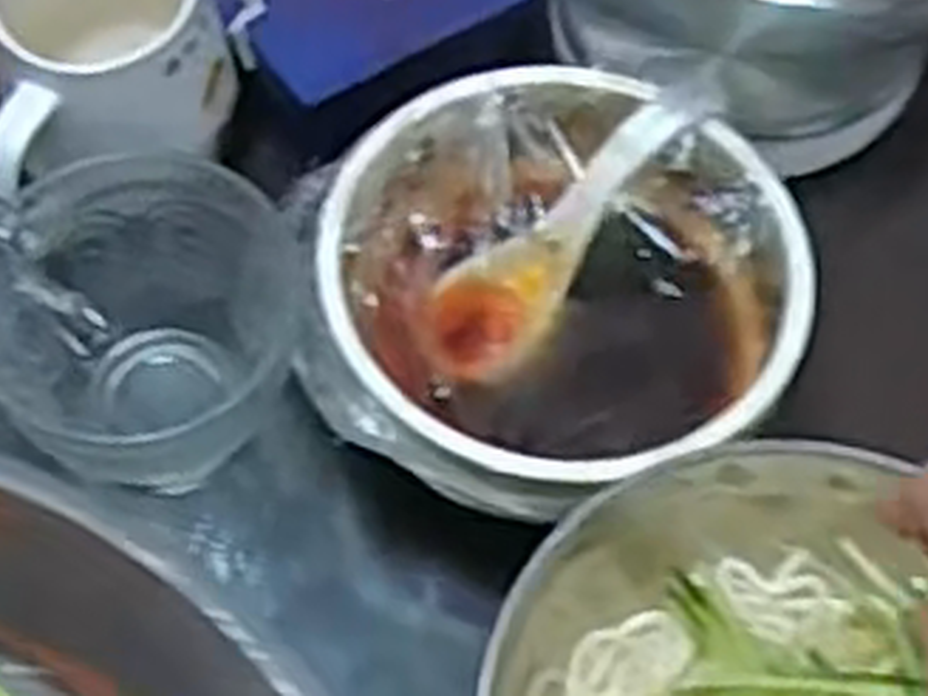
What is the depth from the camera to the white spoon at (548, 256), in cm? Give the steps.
Edge pixels: (433, 366), (717, 85)
True span across the view ≈ 13.5 cm
Span in pixels = √((717 − 433)² + (366 − 85)²) = 400 px
Focal length ≈ 1620 px
Distance from the camera = focal length × true span / span in pixels = 1620 × 13.5 / 400 = 54.7 cm
